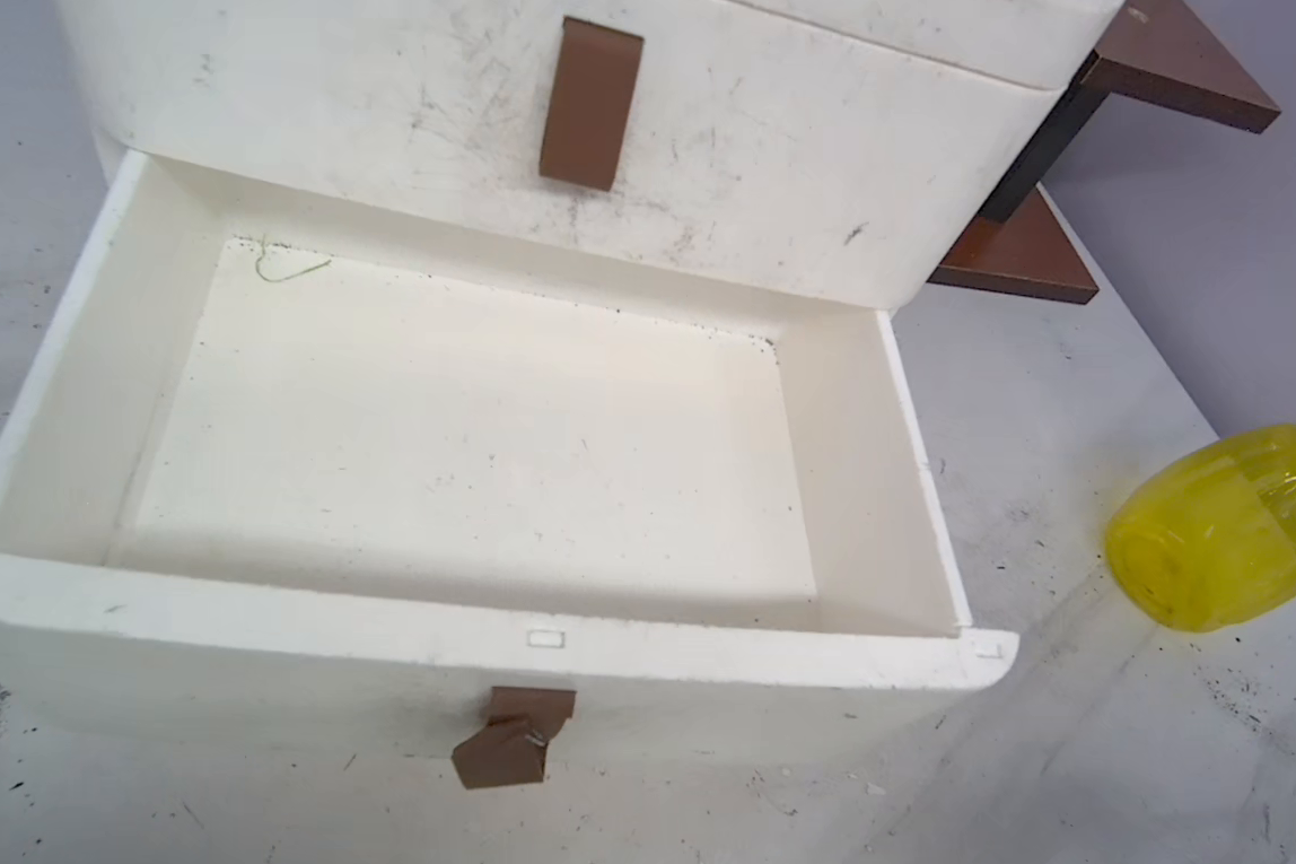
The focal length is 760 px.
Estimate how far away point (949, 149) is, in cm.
21.6
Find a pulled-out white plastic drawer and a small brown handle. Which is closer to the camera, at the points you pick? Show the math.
Pulled-out white plastic drawer: pixel (390, 461), depth: about 26.0 cm
Small brown handle: pixel (525, 715), depth: about 19.1 cm
Depths: 19.1 < 26.0
Closer: small brown handle
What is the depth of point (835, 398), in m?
0.29
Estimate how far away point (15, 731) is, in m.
0.26
